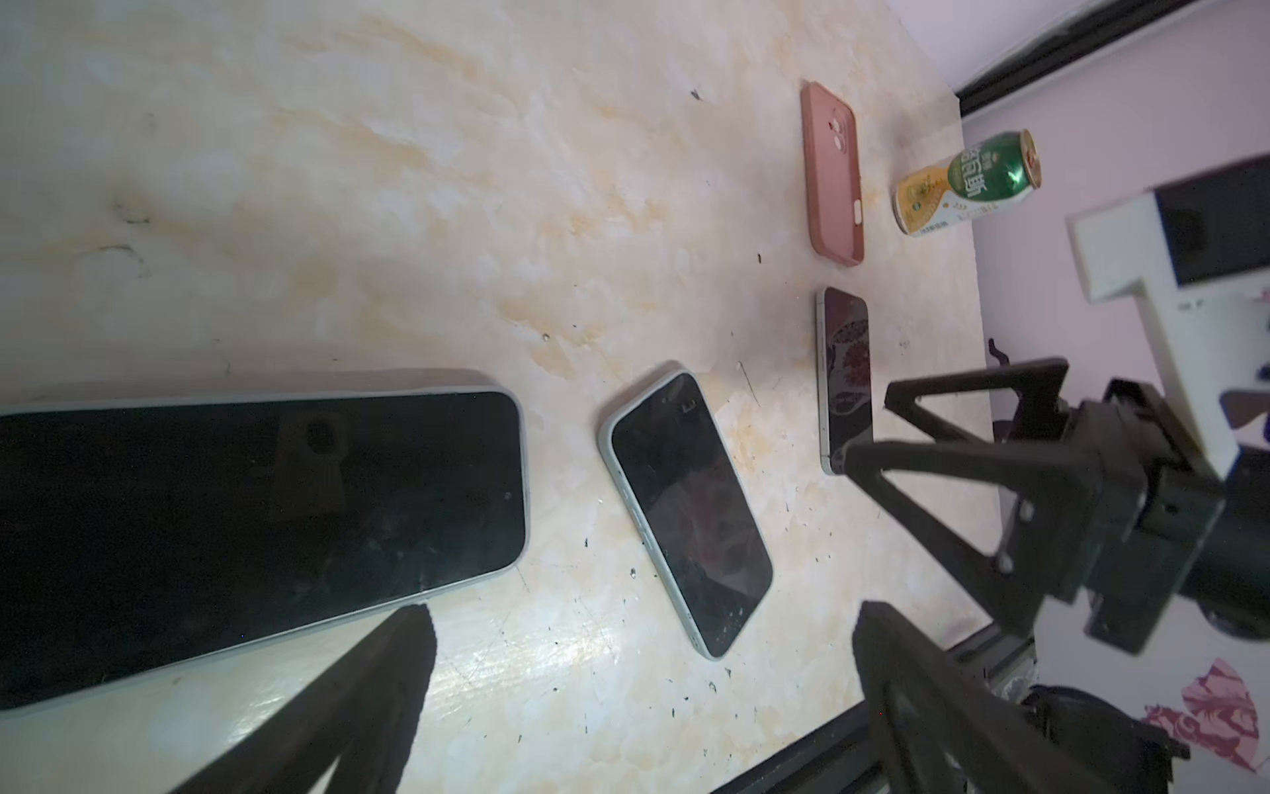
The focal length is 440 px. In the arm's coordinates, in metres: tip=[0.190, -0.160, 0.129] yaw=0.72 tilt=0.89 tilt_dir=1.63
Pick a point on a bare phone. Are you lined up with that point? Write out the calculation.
Bare phone: at (663, 450)
Going straight down, the gripper lands at: (481, 557)
Gap right in the picture ≈ 0.097 m
Gap up in the picture ≈ 0.043 m
Picture right, in the arm's axes = (cos(yaw), sin(yaw)) = (cos(0.72), sin(0.72)) = (0.752, 0.659)
Picture up, in the arm's axes = (-sin(yaw), cos(yaw)) = (-0.659, 0.752)
Move = gap right × picture right + gap up × picture up = 0.097 × (0.752, 0.659) + 0.043 × (-0.659, 0.752) = (0.045, 0.096) m
Goal = tip + move = (0.190, -0.160) + (0.045, 0.096) = (0.235, -0.064) m
Length of the move = √(0.045² + 0.096²) = 0.106 m
Lined up (within 0.02 m)? 0.106 ≥ 0.02, so no
